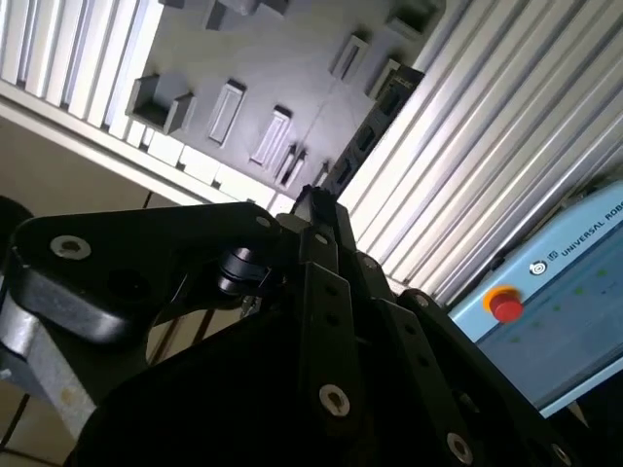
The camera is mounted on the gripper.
> If the camera turned toward the pale blue teach pendant and badly overshot, from which edge of the view would the pale blue teach pendant leave, right or left?
left
> Suppose the pale blue teach pendant and a cup placed at the exact middle of the image trade positions. Which way does the cup travel, right or left?
right
